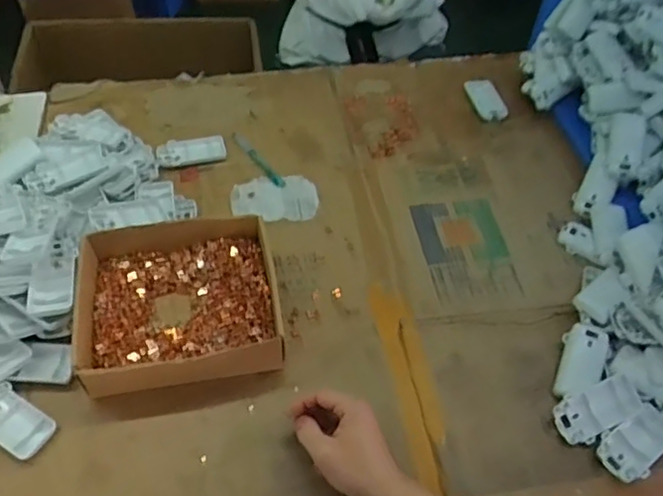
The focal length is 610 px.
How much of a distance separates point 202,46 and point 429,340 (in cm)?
86.9

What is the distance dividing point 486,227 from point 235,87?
0.457 meters

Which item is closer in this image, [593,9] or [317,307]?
[317,307]

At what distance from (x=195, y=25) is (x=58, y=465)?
95.6 cm

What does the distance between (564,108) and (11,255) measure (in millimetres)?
741

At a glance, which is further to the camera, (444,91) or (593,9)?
(444,91)

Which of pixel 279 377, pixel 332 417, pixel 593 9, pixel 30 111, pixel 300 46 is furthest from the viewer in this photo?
pixel 300 46

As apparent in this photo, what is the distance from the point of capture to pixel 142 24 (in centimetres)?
128.6

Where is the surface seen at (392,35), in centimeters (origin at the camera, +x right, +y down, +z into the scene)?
(11.6, -40.6, 116.0)

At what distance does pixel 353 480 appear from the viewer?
1.829ft

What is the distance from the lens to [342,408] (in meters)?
0.575

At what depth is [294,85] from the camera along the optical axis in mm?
973

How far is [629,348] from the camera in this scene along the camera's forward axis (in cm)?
70.4

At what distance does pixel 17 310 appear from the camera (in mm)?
640

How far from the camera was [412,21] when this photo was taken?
115.9cm

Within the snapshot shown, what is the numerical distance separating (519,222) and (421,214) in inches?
5.88

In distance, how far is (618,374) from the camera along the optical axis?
68.1 cm

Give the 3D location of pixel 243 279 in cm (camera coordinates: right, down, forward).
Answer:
(-10.3, 3.7, 71.5)

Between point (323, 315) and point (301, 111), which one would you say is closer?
point (323, 315)

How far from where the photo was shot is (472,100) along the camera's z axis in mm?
954

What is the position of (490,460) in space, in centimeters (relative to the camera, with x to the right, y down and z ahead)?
(16.7, 22.4, 63.9)

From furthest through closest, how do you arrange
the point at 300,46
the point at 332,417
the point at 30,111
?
1. the point at 300,46
2. the point at 30,111
3. the point at 332,417

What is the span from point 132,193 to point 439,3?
0.714m
